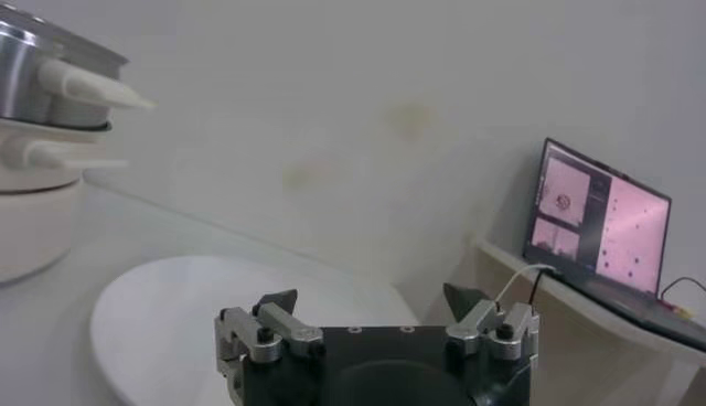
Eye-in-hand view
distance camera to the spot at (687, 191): 88.7 cm.
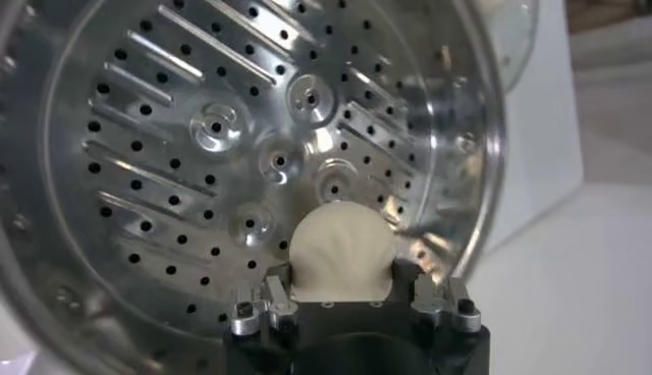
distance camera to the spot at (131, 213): 21.7 cm.
